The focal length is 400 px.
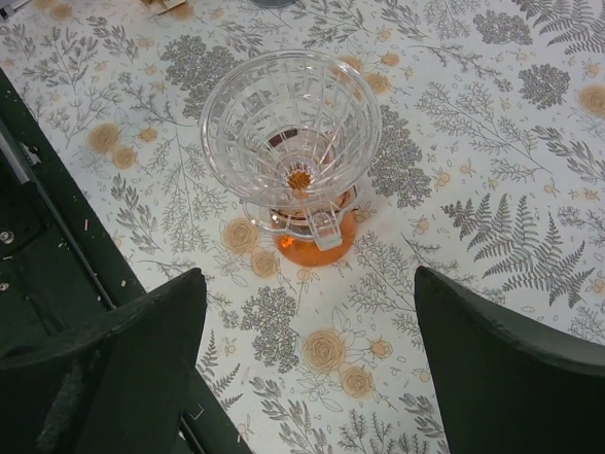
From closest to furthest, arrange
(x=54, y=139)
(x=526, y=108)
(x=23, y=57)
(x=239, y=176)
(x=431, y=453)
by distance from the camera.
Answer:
(x=239, y=176) < (x=431, y=453) < (x=526, y=108) < (x=54, y=139) < (x=23, y=57)

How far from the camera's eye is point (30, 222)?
453 mm

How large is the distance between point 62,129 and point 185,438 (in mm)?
387

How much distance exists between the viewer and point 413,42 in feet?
1.60

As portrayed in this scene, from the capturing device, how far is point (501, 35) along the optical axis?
481 millimetres

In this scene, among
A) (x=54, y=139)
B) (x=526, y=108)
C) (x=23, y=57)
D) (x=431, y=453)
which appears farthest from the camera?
(x=23, y=57)

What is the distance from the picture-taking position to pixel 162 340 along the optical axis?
106mm

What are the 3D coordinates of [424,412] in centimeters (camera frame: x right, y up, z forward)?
(11.2, -17.0, 36.6)

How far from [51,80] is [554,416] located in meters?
0.62

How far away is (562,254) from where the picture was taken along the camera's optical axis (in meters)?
0.40

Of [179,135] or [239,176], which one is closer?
[239,176]

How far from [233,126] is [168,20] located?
0.38 meters

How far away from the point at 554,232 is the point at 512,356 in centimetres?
39.5

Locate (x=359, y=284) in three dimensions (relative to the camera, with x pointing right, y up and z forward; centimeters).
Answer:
(5.8, -5.8, 40.7)

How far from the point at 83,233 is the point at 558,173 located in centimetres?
52.8

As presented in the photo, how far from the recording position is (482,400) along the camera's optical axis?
0.09m

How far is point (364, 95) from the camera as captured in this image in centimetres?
24.7

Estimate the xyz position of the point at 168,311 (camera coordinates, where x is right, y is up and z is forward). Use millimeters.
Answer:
(-36, -23, 110)

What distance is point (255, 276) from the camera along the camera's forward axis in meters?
0.42

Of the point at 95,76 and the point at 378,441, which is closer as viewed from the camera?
the point at 378,441

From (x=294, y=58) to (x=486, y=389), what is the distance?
0.725 feet

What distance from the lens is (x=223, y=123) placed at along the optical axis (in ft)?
0.82

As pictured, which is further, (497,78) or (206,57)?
(206,57)
